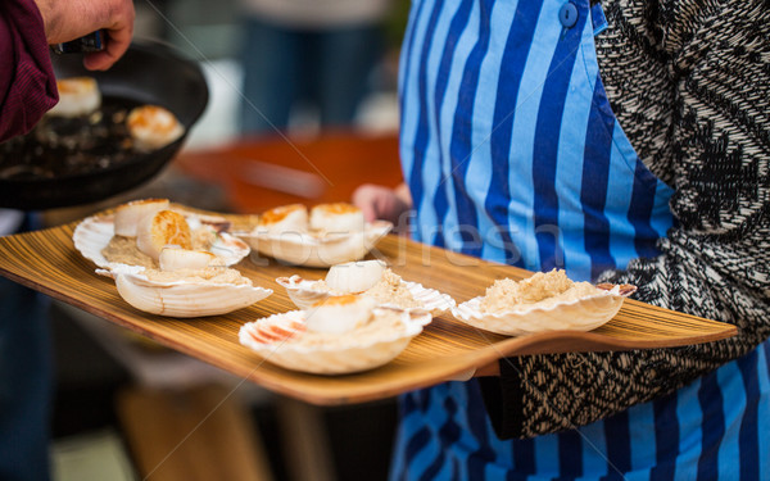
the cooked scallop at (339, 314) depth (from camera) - 726mm
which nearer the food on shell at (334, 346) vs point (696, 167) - the food on shell at (334, 346)
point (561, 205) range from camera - 877mm
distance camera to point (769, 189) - 797mm
